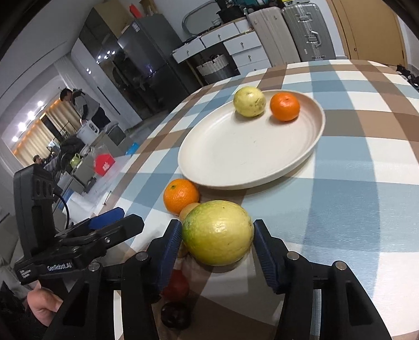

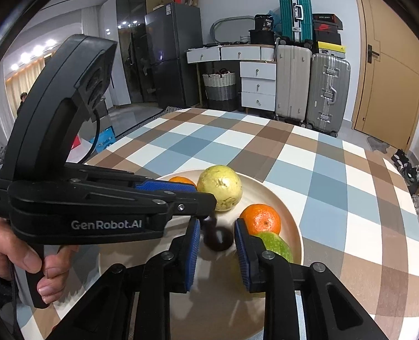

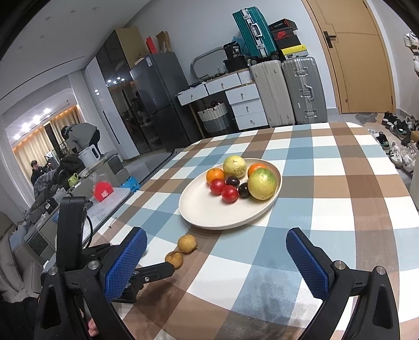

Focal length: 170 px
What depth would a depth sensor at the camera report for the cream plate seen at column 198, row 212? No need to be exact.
The camera is 13 inches from the cream plate seen at column 198, row 212.
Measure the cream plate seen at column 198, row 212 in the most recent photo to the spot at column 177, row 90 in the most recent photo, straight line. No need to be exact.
96 inches or so.
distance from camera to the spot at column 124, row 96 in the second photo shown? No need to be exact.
Approximately 113 inches.
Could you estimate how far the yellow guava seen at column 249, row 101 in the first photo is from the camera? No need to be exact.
Its depth is about 9 inches.
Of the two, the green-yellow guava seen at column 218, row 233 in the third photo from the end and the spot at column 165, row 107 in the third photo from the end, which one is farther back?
The spot at column 165, row 107 in the third photo from the end.
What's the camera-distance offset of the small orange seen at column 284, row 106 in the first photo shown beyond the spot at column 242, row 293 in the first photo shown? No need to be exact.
Just about 4 inches.
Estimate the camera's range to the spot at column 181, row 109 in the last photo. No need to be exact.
The depth is 96 inches.
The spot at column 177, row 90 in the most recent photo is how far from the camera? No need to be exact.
Approximately 92 inches.
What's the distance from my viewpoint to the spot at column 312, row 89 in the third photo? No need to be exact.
The depth is 54 inches.
